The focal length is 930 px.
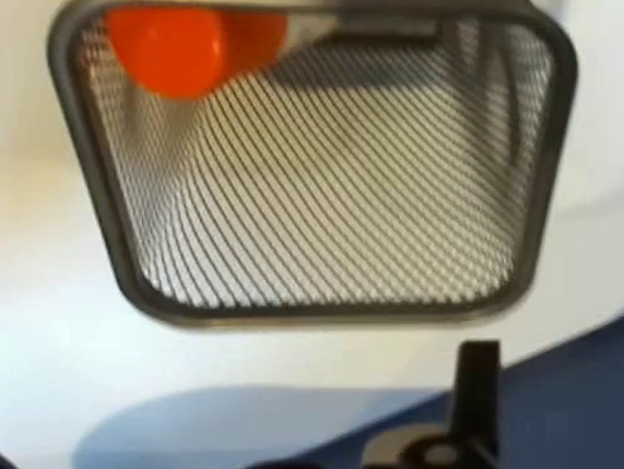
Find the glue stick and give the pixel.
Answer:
[187,50]

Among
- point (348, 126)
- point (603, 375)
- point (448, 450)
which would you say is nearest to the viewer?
point (448, 450)

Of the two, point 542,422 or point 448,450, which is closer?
point 448,450

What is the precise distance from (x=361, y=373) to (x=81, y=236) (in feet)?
0.51

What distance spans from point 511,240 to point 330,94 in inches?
4.17

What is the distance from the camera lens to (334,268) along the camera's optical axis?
0.834 ft

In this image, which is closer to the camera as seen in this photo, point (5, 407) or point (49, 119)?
point (49, 119)

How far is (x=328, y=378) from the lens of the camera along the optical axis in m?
0.47

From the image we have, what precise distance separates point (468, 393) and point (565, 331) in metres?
0.33

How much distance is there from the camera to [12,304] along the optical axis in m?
0.41

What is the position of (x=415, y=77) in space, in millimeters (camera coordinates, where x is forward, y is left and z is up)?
(322, -36, 54)

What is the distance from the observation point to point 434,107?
32.7cm

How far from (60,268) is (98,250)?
1.8 centimetres

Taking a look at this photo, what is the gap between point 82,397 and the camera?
17.98 inches

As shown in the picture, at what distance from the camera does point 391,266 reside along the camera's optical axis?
0.847 ft

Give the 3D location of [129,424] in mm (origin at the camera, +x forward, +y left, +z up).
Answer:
(477, 86, -93)

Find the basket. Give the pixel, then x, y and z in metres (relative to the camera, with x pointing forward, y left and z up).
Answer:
(328,312), at (0.235, -0.004, -0.020)

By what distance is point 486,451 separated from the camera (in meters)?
0.12

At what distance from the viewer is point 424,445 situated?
122 mm
